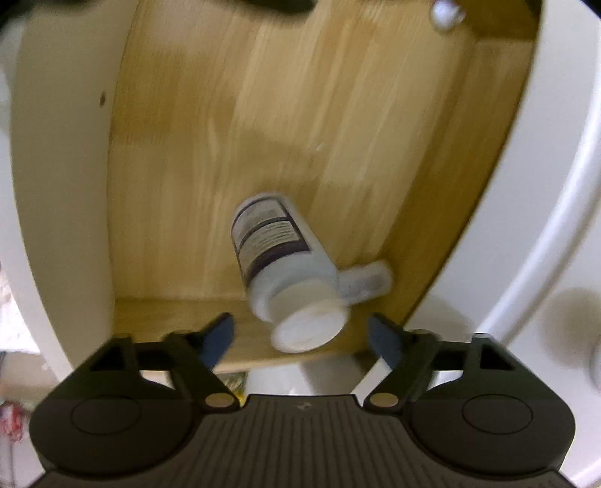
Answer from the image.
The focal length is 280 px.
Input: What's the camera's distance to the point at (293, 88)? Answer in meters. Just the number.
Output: 0.147
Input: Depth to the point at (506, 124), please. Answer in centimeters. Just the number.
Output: 13.0
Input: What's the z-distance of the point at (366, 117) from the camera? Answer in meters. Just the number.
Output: 0.173
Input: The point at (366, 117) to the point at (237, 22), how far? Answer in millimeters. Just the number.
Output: 107
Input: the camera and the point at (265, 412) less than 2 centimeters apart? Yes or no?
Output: no
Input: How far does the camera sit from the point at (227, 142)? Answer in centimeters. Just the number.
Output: 15.5
